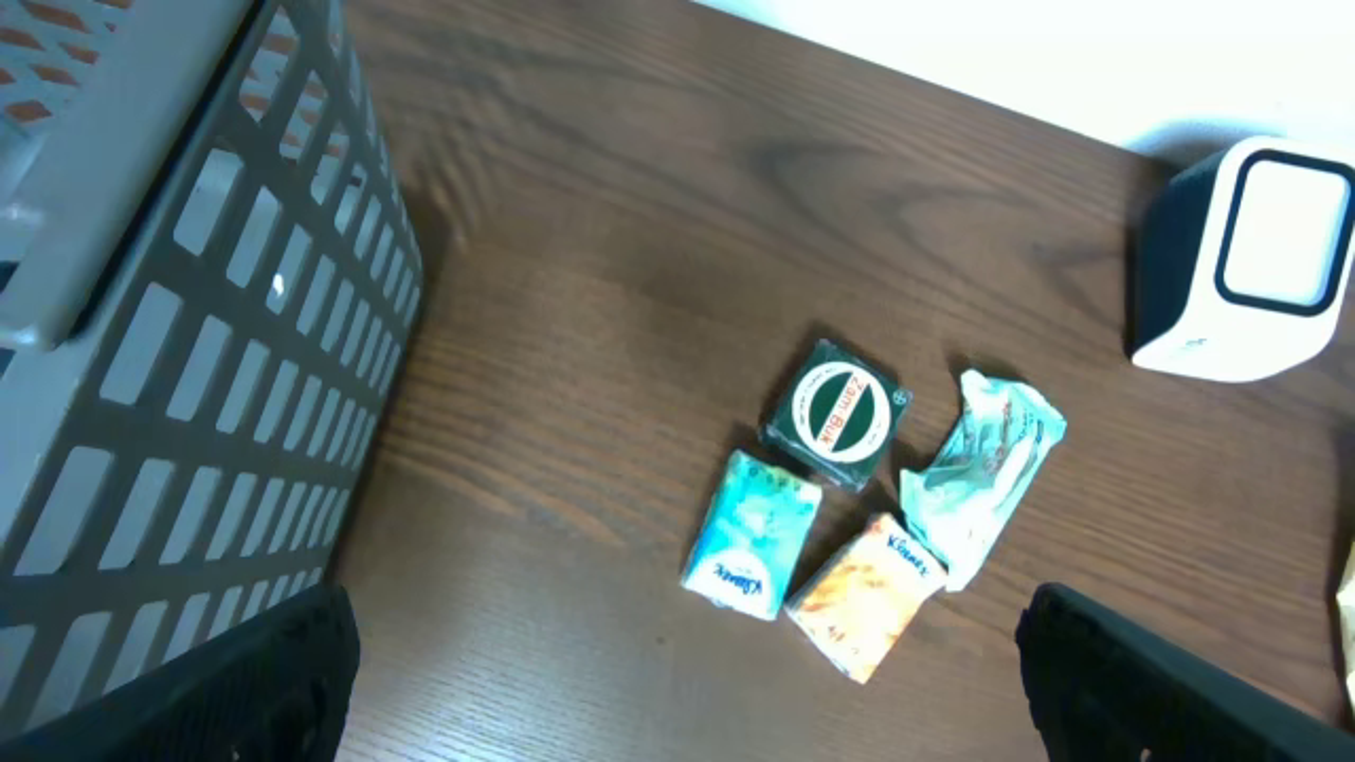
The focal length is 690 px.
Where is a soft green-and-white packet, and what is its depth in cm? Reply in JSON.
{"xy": [958, 498], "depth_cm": 36.2}
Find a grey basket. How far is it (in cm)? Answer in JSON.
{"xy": [214, 263], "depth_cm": 16.2}
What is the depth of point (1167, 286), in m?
0.401
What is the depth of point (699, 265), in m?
0.417
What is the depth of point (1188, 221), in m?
0.391
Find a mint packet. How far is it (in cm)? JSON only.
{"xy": [765, 504], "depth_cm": 35.7}
